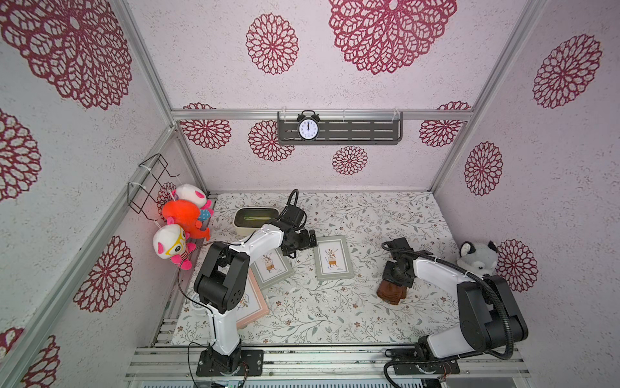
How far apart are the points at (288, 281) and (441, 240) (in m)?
0.693
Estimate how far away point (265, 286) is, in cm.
89.9
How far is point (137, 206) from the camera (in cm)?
72.8
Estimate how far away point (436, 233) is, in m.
1.081
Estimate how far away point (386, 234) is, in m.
1.079
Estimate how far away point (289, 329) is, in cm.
82.4
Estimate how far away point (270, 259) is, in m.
0.986
